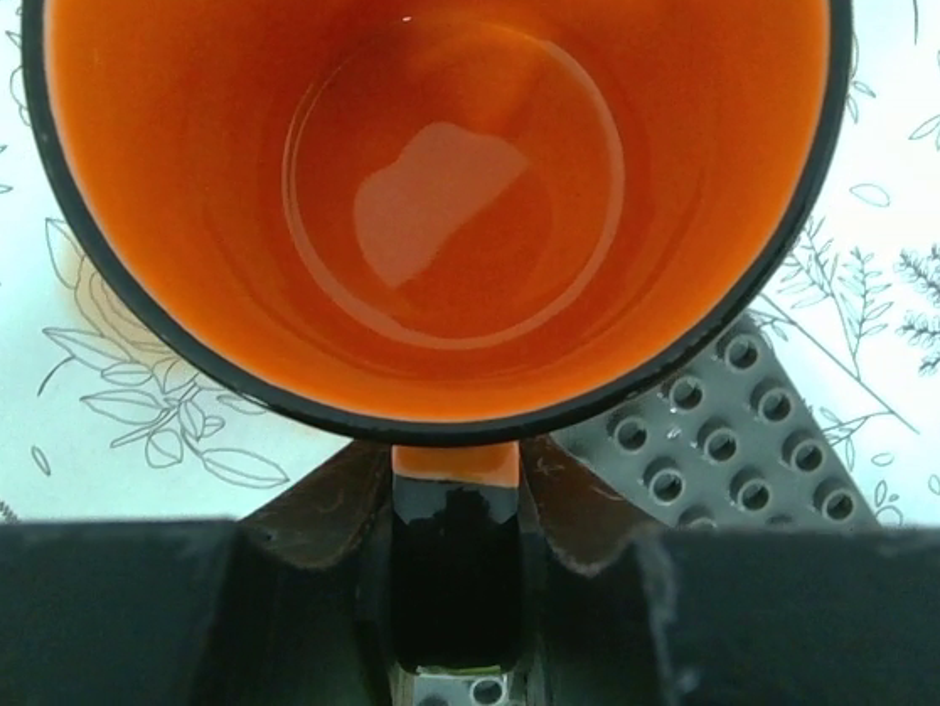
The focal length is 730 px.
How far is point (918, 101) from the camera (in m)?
0.18
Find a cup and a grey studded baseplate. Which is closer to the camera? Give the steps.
Cup: pixel (435, 128), depth ≈ 14.7 cm
Grey studded baseplate: pixel (713, 452), depth ≈ 17.3 cm
Depths: 14.7 < 17.3
Closer: cup
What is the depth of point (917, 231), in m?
0.18
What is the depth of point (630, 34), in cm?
12.1
